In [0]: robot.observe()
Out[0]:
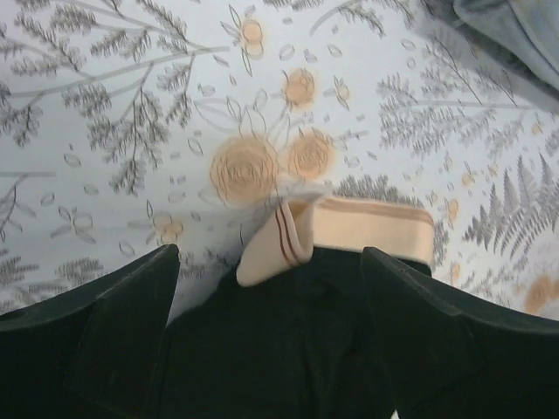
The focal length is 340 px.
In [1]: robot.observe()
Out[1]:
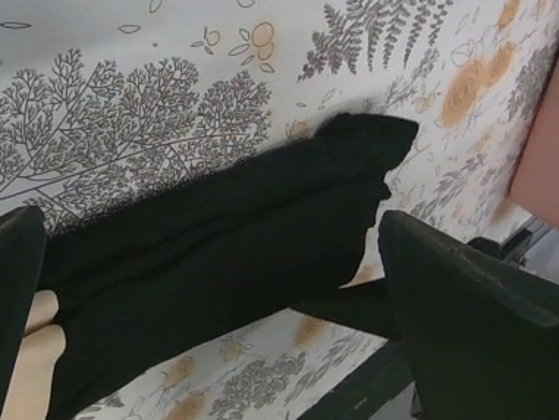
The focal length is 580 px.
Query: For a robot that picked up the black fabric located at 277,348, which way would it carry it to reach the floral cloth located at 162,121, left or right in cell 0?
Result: Left.
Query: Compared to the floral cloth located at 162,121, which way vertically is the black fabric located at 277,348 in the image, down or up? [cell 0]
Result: Down.
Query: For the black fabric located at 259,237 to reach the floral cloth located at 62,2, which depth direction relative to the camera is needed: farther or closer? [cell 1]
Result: Closer.
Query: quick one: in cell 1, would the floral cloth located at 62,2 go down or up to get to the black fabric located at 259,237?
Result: Down.
